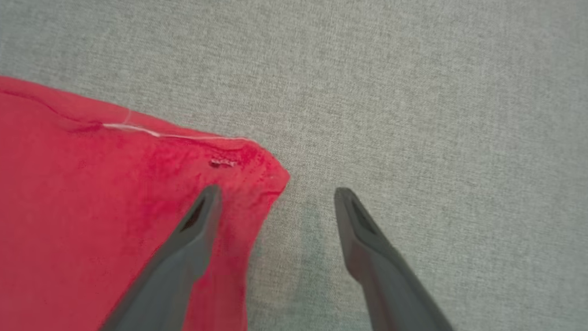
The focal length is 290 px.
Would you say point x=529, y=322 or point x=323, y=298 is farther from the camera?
Point x=529, y=322.
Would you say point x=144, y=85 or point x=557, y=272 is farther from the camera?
Point x=557, y=272.
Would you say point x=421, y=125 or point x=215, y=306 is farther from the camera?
Point x=421, y=125.
